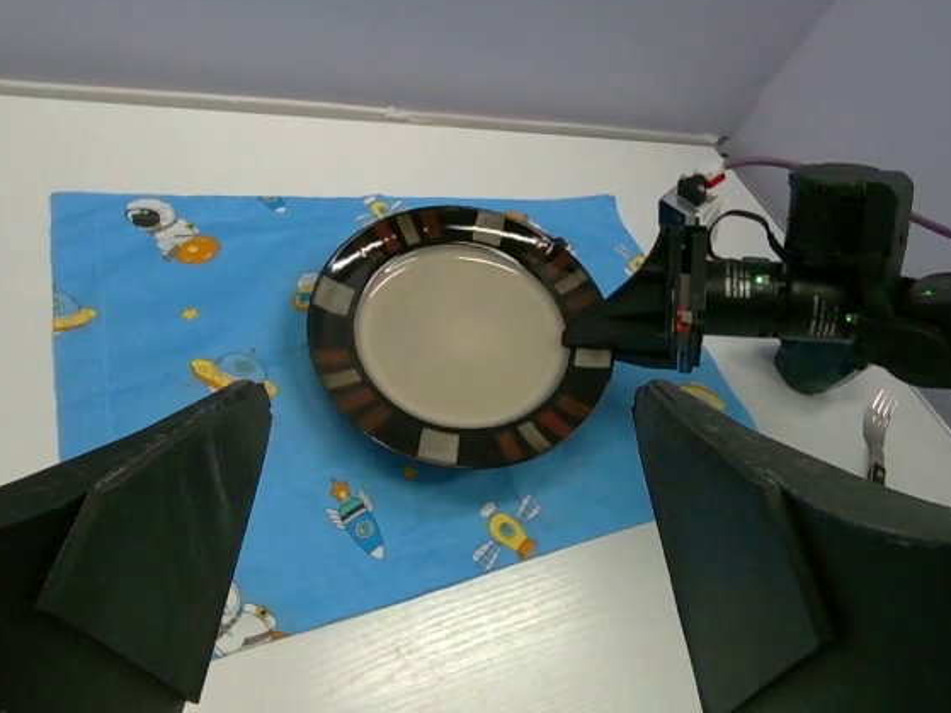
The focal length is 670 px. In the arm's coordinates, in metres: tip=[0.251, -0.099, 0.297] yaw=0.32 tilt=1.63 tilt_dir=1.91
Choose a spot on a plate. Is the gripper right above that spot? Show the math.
Plate: at (441, 312)
Where the gripper would land: (280, 694)
Error right in the image ≈ 0.072 m
Error up in the image ≈ 0.273 m
Image right, in the arm's axes = (cos(yaw), sin(yaw)) = (cos(0.32), sin(0.32)) = (0.949, 0.315)
Image up, in the arm's axes = (-sin(yaw), cos(yaw)) = (-0.315, 0.949)
Move = error right * image right + error up * image up = 0.072 * (0.949, 0.315) + 0.273 * (-0.315, 0.949) = (-0.018, 0.282) m
Target = tip + move = (0.251, -0.099) + (-0.018, 0.282) = (0.233, 0.183) m
Distance to move = sqrt((-0.018)^2 + 0.282^2) = 0.283 m
Lined up (within 0.02 m)? 0.283 >= 0.02, so no
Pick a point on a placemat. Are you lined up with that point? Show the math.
Placemat: at (179, 291)
Where the gripper would land: (280, 694)
Error right in the image ≈ -0.123 m
Error up in the image ≈ 0.255 m
Image right, in the arm's axes = (cos(yaw), sin(yaw)) = (cos(0.32), sin(0.32)) = (0.949, 0.315)
Image up, in the arm's axes = (-sin(yaw), cos(yaw)) = (-0.315, 0.949)
Move = error right * image right + error up * image up = -0.123 * (0.949, 0.315) + 0.255 * (-0.315, 0.949) = (-0.197, 0.203) m
Target = tip + move = (0.251, -0.099) + (-0.197, 0.203) = (0.054, 0.104) m
Distance to move = sqrt((-0.197)^2 + 0.203^2) = 0.283 m
Lined up (within 0.02 m)? 0.283 >= 0.02, so no
